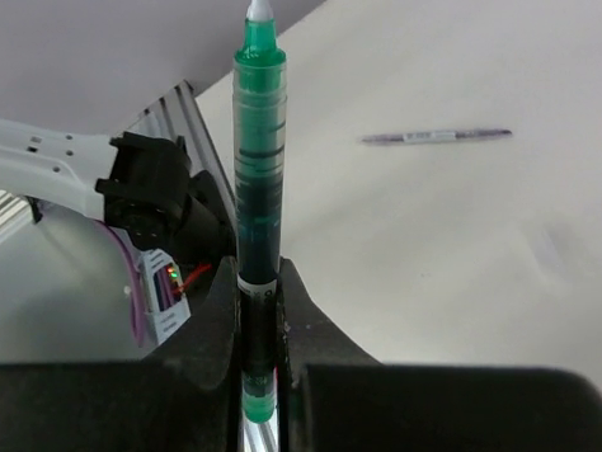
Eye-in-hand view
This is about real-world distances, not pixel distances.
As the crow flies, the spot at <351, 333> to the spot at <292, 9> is 50.9 centimeters.
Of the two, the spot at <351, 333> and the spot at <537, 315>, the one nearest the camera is the spot at <537, 315>.
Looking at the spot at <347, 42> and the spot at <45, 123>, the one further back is the spot at <45, 123>.
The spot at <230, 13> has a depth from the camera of 68.8 centimeters.
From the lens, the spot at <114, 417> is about 3.2 centimeters away.
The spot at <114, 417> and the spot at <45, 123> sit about 78.3 centimeters from each other.
